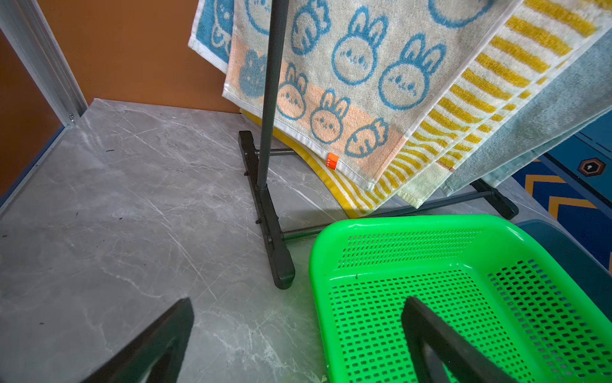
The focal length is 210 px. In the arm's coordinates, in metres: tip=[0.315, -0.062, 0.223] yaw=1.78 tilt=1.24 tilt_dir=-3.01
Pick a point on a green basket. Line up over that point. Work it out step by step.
Green basket: pixel (466, 262)
Where the gripper would land: (257, 368)
Gap right in the image ≈ 0.353 m
Gap up in the image ≈ 0.147 m
Image right, in the arm's axes = (cos(yaw), sin(yaw)) = (cos(1.78), sin(1.78)) = (-0.208, 0.978)
Image up, in the arm's axes = (-sin(yaw), cos(yaw)) = (-0.978, -0.208)
Move = gap right × image right + gap up × image up = 0.353 × (-0.208, 0.978) + 0.147 × (-0.978, -0.208) = (-0.217, 0.315) m
Goal = tip + move = (0.315, -0.062) + (-0.217, 0.315) = (0.098, 0.253) m
Distance to move = √((-0.217)² + 0.315²) = 0.383 m
Lined up before moving (within 0.02 m)? 0.383 ≥ 0.02, so no
